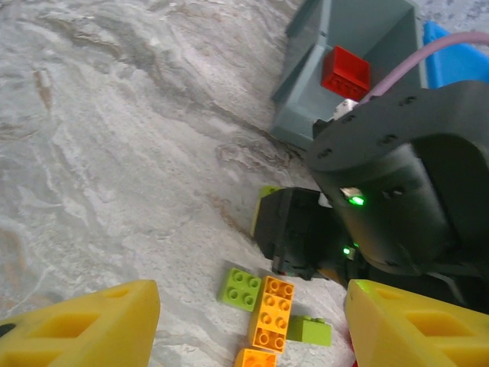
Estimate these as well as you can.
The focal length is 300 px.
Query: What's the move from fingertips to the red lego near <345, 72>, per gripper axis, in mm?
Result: 136 mm right; 31 mm up; 396 mm forward.
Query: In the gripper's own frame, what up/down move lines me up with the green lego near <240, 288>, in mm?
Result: 137 mm down.
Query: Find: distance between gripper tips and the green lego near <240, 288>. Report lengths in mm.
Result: 197 mm.
